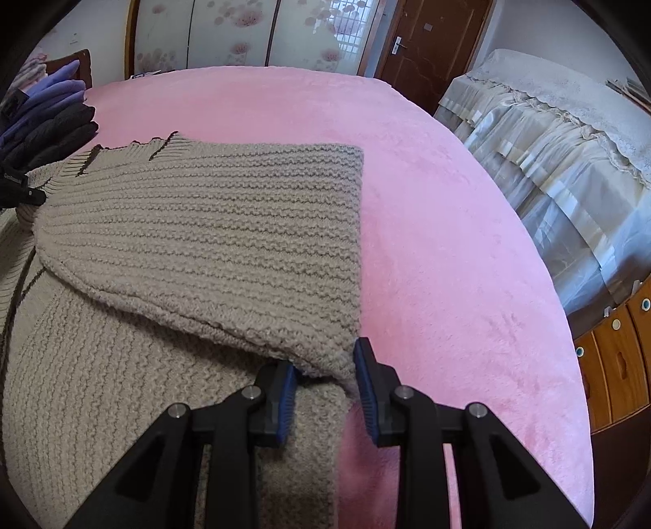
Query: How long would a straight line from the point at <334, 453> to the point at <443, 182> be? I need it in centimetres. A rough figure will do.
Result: 30 centimetres
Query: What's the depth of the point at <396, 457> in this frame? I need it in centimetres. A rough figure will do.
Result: 10 centimetres
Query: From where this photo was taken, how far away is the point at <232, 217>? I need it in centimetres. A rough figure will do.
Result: 14 centimetres
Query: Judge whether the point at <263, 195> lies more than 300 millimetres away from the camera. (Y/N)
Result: N
